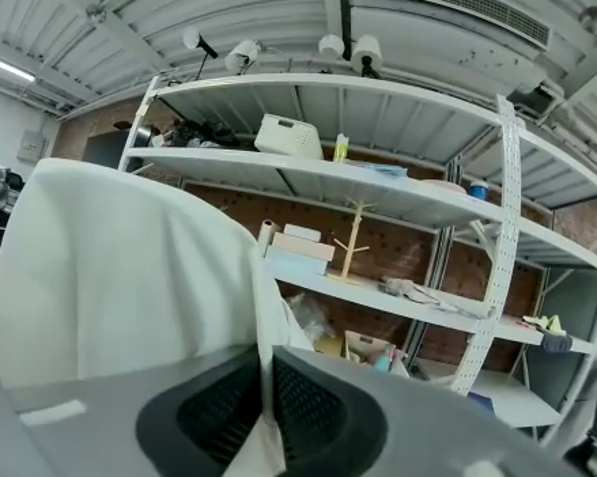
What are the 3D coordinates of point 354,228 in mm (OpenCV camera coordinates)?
(224, -39, 821)

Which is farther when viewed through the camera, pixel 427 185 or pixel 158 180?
pixel 158 180

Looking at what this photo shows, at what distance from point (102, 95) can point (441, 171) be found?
424.9 centimetres

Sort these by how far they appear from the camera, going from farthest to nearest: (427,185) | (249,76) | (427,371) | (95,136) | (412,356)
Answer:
(95,136)
(412,356)
(427,371)
(249,76)
(427,185)

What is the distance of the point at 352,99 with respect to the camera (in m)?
0.87

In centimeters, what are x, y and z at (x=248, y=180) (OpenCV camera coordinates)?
(-30.1, -35.9, 119.6)

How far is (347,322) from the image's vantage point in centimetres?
127.7

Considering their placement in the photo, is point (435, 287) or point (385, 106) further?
point (435, 287)

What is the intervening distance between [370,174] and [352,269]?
0.76 m

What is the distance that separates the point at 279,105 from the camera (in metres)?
1.03

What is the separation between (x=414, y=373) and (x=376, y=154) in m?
1.44

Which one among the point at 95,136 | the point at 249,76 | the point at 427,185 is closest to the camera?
the point at 427,185

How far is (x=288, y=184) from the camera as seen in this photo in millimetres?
1111

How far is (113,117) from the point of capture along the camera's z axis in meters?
1.85

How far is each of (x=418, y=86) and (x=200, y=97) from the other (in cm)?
152.1

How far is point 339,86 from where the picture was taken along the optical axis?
0.77 meters

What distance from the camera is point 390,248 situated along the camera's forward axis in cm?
129.8

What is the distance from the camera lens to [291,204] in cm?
141.5

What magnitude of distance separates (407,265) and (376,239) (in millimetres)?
267

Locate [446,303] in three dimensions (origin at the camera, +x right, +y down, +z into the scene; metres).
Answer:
(0.506, 0.213, 0.611)

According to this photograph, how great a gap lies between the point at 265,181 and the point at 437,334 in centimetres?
149.4

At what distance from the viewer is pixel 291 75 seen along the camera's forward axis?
788 millimetres

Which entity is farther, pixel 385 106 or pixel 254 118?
pixel 254 118
